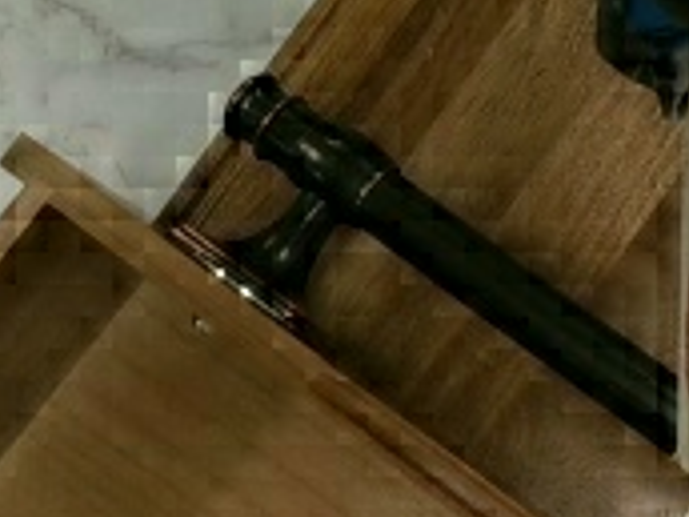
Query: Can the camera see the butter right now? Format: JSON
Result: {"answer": false}
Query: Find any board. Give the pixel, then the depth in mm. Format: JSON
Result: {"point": [498, 90], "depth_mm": 470}
